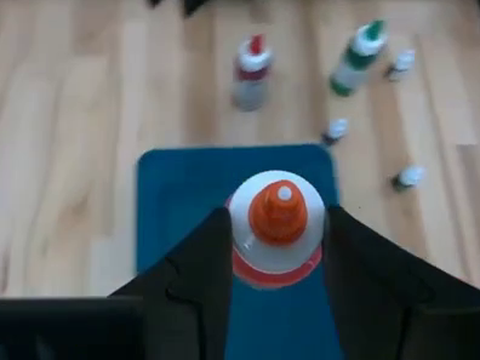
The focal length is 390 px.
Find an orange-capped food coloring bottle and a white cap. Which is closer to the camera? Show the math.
Orange-capped food coloring bottle: at (275, 203), depth ≈ 9.7 cm
White cap: at (410, 177), depth ≈ 40.9 cm
Comparison: 9.7 < 40.9
Closer to the camera: orange-capped food coloring bottle
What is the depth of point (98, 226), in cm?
40.8
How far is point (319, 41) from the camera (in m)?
0.51
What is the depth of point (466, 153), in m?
0.46
